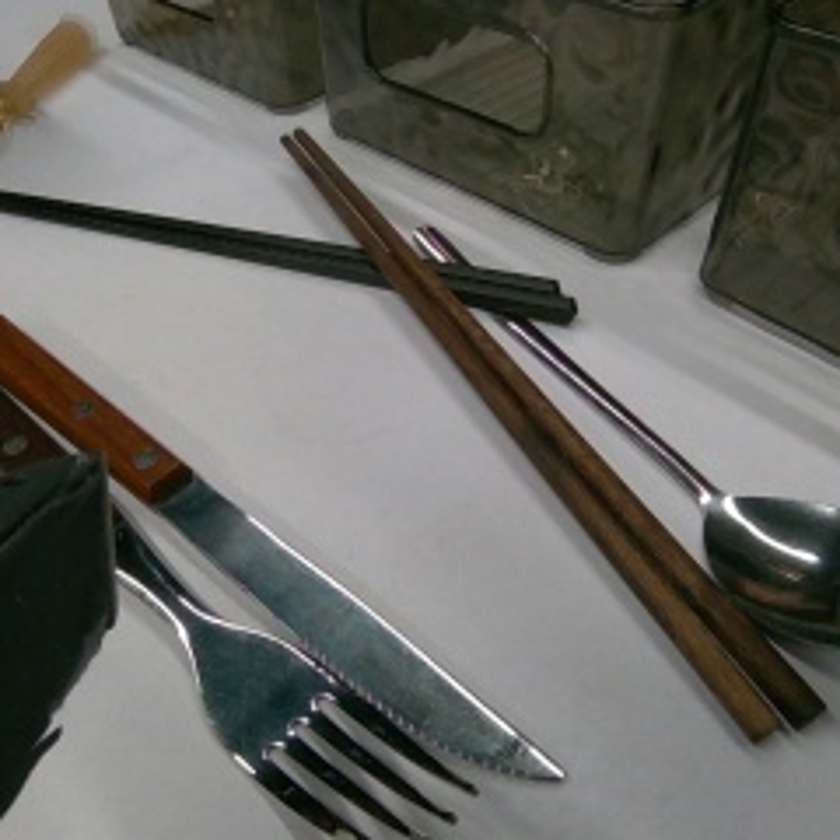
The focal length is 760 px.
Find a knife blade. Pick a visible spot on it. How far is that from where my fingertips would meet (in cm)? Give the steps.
Where the fingertips would meet: at (458, 464), depth ≈ 11.2 cm
Knife blade: at (334, 621), depth ≈ 16.1 cm
Forward = object depth − fingertip depth = 16.1 − 11.2 = 4.9 cm
Right of the fingertips ≈ -2.2 cm
Down from the fingertips ≈ 3.6 cm
Distance = √(forward² + right² + down²) = √(4.9² + (-2.2)² + 3.6²) = 6.5 cm
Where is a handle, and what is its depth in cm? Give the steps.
Position in the image: (26, 369)
Edge pixels: (54, 429), (90, 385)
Size in the image = √((90 − 54)² + (429 − 385)²) = 57 px
True size ≈ 1.5 cm
Depth = focal length × true size / size in the image = 760 × 1.5 / 57 = 20.0 cm
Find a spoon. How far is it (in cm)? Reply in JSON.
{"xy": [778, 540], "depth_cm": 14.9}
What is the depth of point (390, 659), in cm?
15.5
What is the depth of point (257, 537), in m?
0.176
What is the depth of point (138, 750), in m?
0.146
